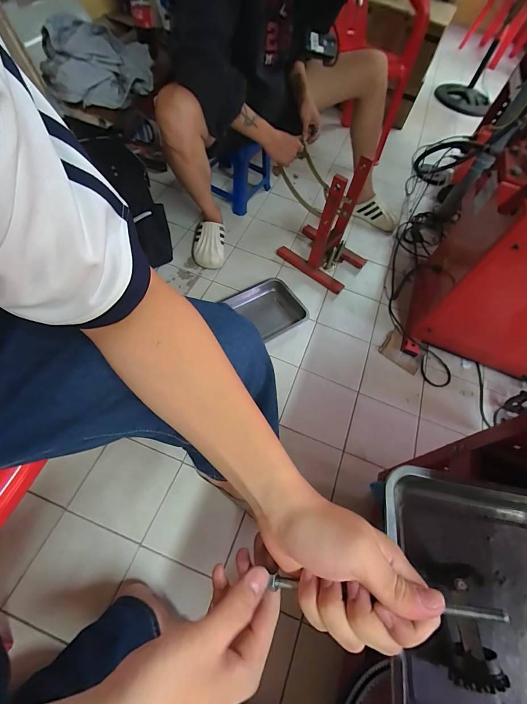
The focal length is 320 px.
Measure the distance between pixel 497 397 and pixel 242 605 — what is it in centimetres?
106.6

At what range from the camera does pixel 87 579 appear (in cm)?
68.6

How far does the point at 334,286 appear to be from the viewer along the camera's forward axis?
1.151 meters

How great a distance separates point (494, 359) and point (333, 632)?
105.1 centimetres

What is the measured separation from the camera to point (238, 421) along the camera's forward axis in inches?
10.85

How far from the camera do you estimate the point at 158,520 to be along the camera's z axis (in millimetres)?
762

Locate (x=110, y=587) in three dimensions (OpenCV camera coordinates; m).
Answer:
(-0.327, 0.504, 0.681)

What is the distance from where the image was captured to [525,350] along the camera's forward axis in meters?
0.935

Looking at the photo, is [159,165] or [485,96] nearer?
[159,165]

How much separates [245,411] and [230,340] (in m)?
0.120

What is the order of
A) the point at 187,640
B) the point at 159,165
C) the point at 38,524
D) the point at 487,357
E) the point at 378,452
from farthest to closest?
1. the point at 159,165
2. the point at 487,357
3. the point at 378,452
4. the point at 38,524
5. the point at 187,640

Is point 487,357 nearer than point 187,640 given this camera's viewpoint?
No

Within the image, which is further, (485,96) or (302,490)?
(485,96)

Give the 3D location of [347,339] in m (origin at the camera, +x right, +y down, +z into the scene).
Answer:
(0.284, -0.041, 1.079)

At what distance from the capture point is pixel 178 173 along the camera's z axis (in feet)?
2.941

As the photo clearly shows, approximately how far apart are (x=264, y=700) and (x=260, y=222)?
1.399 m

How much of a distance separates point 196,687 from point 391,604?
137mm

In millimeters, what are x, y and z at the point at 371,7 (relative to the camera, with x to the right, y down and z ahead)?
(404, -1287, 1190)

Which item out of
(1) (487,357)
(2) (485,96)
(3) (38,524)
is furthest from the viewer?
(2) (485,96)

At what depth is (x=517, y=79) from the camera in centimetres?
130.2

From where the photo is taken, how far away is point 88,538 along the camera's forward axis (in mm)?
723

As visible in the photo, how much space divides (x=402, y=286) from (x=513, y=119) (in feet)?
1.978

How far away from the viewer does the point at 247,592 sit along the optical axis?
0.235m
